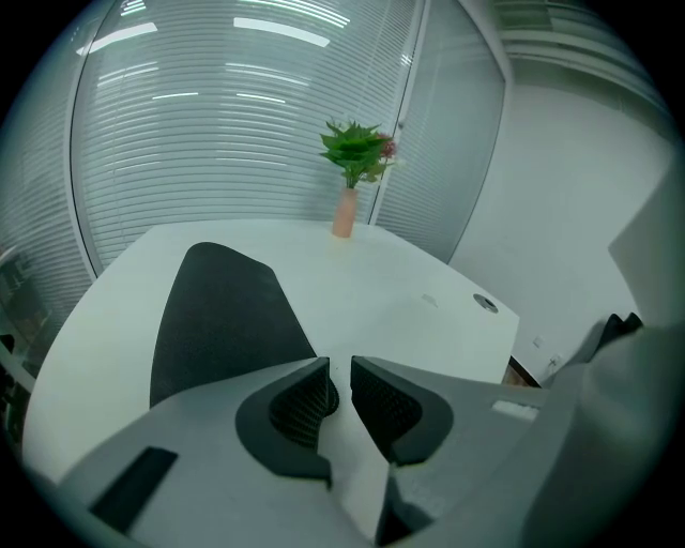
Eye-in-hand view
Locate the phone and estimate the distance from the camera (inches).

No phone in view, so I can't say.

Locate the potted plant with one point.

(345, 213)

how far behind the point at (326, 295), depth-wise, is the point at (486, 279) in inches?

by 37.8 inches

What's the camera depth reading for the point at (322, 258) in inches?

Somewhere near 12.3 inches.

